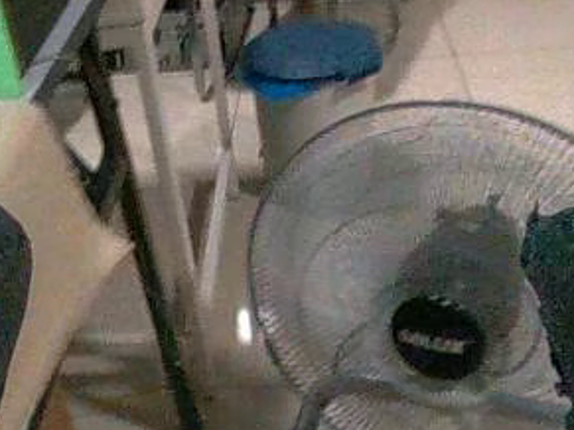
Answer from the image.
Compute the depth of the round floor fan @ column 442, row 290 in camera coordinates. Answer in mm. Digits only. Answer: 832
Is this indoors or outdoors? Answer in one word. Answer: Indoors
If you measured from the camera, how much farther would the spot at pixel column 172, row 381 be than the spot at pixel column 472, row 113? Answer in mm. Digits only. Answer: 268
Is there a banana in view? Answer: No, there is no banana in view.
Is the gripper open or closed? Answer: It's hard to tell, because the gripper isn't clearly visible.
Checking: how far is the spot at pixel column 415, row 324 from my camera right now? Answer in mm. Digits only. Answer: 821
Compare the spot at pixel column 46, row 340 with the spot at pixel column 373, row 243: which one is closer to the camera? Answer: spot at pixel column 46, row 340
